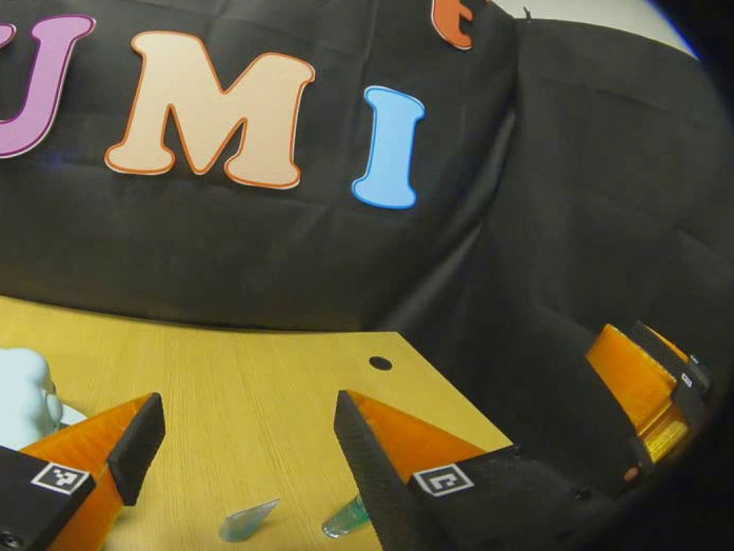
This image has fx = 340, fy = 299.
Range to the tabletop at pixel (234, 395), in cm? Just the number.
46.6
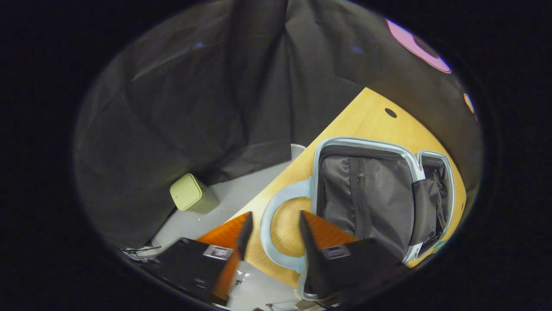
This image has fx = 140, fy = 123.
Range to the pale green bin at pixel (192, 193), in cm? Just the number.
60.5
